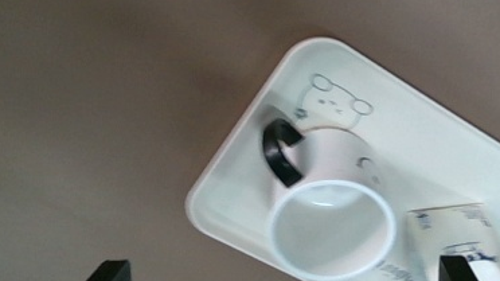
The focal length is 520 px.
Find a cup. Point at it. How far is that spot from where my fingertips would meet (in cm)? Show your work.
Where the fingertips would meet: pixel (288, 270), depth ~ 16.4 cm
Cup: pixel (334, 229), depth ~ 46.0 cm
Ahead = object depth - fingertip depth = 46.0 - 16.4 = 29.6 cm
Right of the fingertips ~ 2.1 cm
Down from the fingertips ~ 7.5 cm
Distance = sqrt(ahead**2 + right**2 + down**2) = sqrt(29.6**2 + 2.1**2 + 7.5**2) = 30.6 cm
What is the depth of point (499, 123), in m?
0.455
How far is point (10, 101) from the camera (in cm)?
42.2
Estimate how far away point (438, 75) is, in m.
0.434
